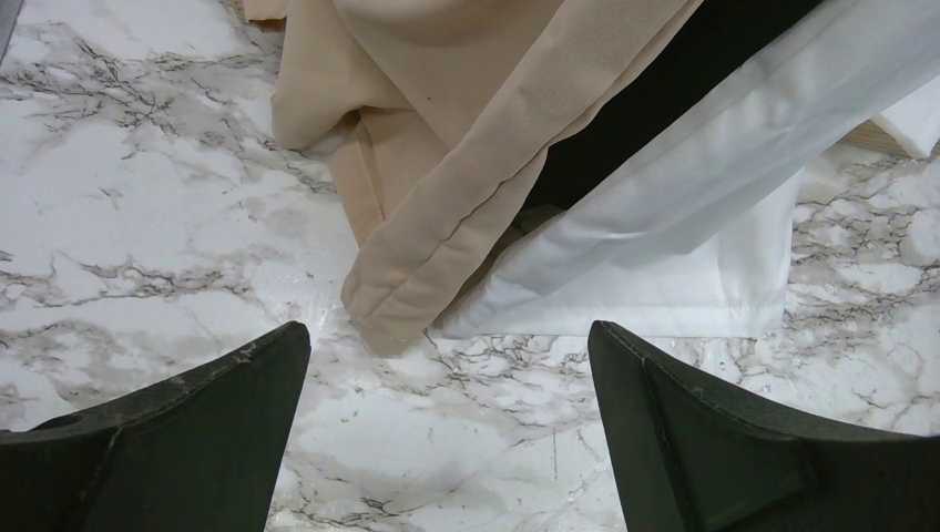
1. How far is it, along the gripper's heading, from the fingertips to the white fabric at column 834, row 74?
a) 2.1 cm
b) 5.7 cm
c) 3.5 cm
d) 9.5 cm
c) 3.5 cm
2. Align with the white fabric at column 834, row 74: left or right?
a) right
b) left
a) right
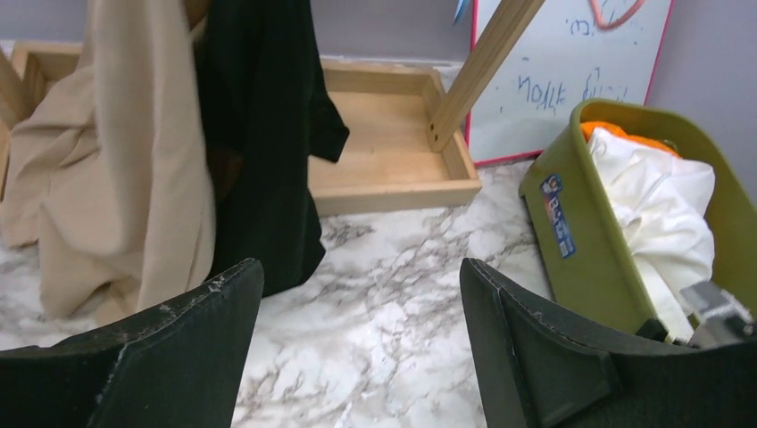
3. How far is it, along the gripper's heading, from the fingertips to the bin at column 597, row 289?
a) 15.4 cm
b) 23.6 cm
a) 15.4 cm
4. Align with the bin: left or right?
a) right
b) left
a) right
